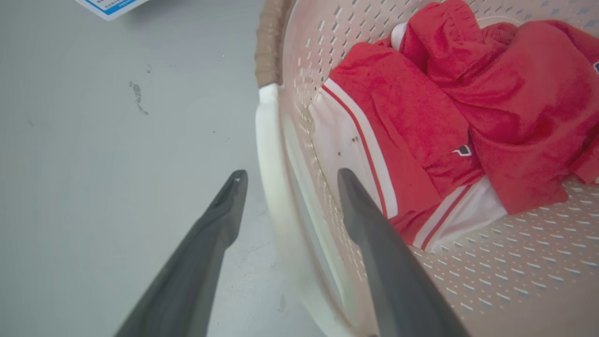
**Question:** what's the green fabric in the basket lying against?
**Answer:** there's no green fabric, it's red and white

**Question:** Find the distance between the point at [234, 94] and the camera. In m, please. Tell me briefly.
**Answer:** Maybe 0.266 meters.

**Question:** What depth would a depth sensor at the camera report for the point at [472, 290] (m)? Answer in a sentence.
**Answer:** I'd estimate 0.157 meters.

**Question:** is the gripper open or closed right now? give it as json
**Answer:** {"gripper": "open"}

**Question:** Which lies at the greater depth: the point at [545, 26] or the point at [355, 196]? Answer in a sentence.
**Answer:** The point at [545, 26] is farther.

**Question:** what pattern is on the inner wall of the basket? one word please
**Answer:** perforated

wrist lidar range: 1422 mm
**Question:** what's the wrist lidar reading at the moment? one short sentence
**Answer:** the wrist lidar reads 1422 mm.

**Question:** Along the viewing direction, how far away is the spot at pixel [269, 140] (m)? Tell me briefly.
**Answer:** About 0.101 meters.

